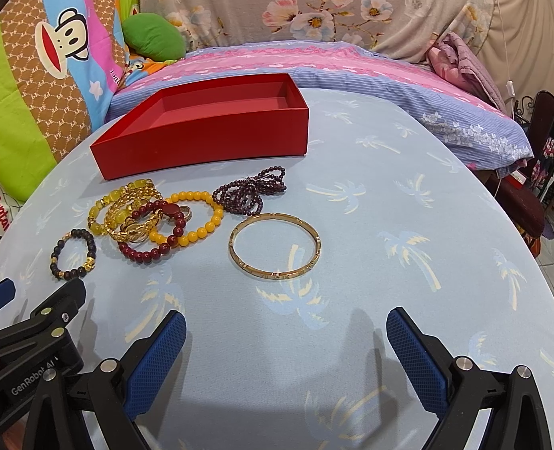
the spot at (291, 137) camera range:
22.9 centimetres
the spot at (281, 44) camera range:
97.8 centimetres
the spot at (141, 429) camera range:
7.9 centimetres
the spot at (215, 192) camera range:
19.1 centimetres
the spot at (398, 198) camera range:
19.7 centimetres
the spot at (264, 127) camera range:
22.0 centimetres
